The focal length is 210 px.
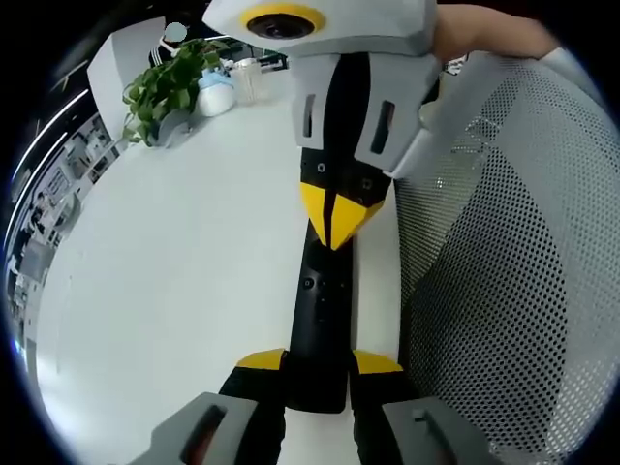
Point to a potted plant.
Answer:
[165,92]

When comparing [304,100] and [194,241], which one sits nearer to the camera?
[304,100]

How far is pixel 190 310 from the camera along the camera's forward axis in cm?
14.5

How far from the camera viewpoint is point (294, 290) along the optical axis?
0.495 ft

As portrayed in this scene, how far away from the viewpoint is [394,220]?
0.584 feet

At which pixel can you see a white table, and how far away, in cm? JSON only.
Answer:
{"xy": [174, 271], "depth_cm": 16.8}

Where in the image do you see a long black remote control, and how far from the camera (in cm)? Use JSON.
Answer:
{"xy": [320, 305], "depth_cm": 13.1}

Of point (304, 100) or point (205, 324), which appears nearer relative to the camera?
point (304, 100)

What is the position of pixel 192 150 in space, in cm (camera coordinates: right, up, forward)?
(-25.8, 19.5, 32.1)

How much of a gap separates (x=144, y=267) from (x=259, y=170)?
18.9 cm

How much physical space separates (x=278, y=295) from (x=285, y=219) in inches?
2.96

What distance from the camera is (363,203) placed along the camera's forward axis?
0.349 ft

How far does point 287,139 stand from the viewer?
11.23 inches

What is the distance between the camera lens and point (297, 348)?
0.391 feet

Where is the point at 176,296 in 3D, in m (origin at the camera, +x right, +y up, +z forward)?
(-0.133, -0.047, 0.153)

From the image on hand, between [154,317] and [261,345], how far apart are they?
0.119m

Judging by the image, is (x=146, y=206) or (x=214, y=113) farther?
(x=214, y=113)

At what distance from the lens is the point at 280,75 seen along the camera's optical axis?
2.441 feet

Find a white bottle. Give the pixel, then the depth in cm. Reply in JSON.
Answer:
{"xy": [214, 94], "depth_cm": 38.1}

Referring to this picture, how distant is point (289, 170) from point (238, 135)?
0.187 m

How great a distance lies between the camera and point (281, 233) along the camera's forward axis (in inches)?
7.14
